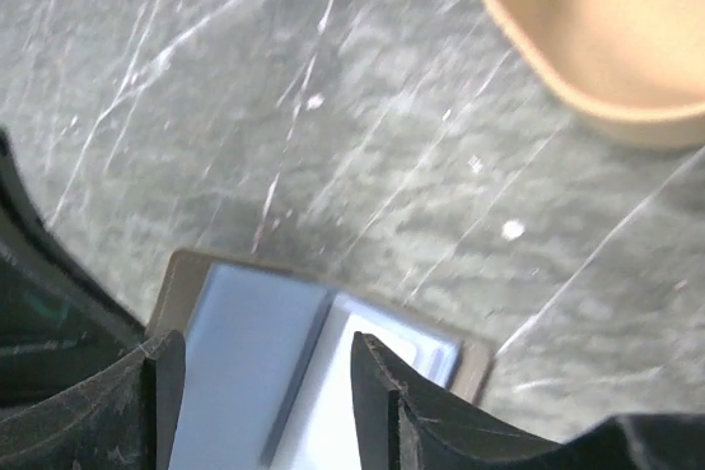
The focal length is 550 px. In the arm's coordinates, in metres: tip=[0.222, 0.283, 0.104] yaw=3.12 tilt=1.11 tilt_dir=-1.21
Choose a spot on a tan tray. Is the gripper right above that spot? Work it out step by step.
Tan tray: at (676, 54)
Spot straight below the gripper: (409, 344)
Error right in the picture ≈ 0.094 m
Error up in the picture ≈ 0.092 m
Picture right, in the arm's axes = (cos(yaw), sin(yaw)) = (cos(3.12), sin(3.12)) = (-1.000, 0.022)
Picture up, in the arm's axes = (-sin(yaw), cos(yaw)) = (-0.022, -1.000)
Move = error right * picture right + error up * picture up = 0.094 * (-1.000, 0.022) + 0.092 * (-0.022, -1.000) = (-0.096, -0.090) m
Target = tip + move = (0.222, 0.283) + (-0.096, -0.090) = (0.126, 0.193) m
Length of the move = sqrt((-0.096)^2 + (-0.090)^2) = 0.132 m
Lined up (within 0.02 m)? 0.132 >= 0.02, so no
